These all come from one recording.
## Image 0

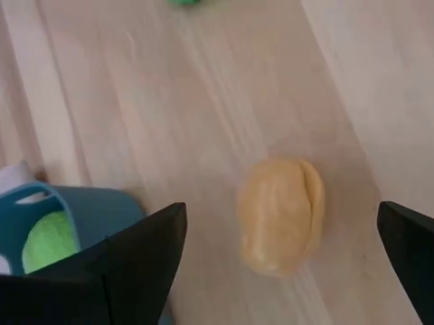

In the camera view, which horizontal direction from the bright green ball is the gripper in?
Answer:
Right
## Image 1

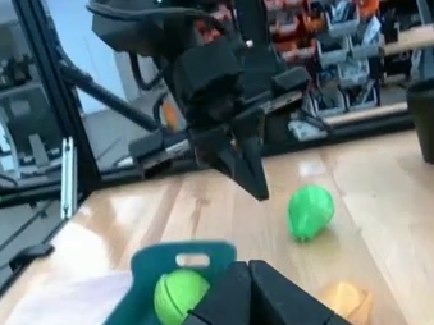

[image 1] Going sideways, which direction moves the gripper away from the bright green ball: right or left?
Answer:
Left
